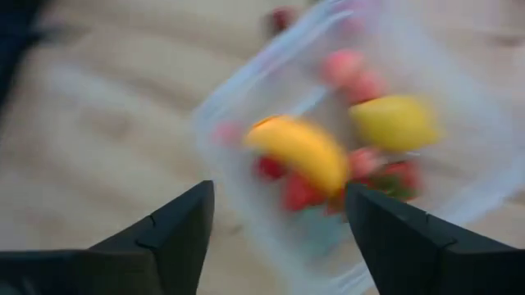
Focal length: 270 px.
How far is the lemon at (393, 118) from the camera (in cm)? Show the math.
Real span ≈ 4.5 cm
Edge pixels: (387, 96), (403, 151)
Apparent span = √((403 − 387)² + (151 − 96)²) = 57 px
Distance = focal length × real span ÷ apparent span = 270 × 4.5 ÷ 57 = 21.3 cm
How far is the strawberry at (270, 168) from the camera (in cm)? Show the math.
Real span ≈ 2.7 cm
Edge pixels: (256, 160), (282, 176)
Apparent span = √((282 − 256)² + (176 − 160)²) = 31 px
Distance = focal length × real span ÷ apparent span = 270 × 2.7 ÷ 31 = 23.5 cm
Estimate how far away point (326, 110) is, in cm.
24.8
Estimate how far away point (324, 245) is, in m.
0.236
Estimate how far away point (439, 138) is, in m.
0.225
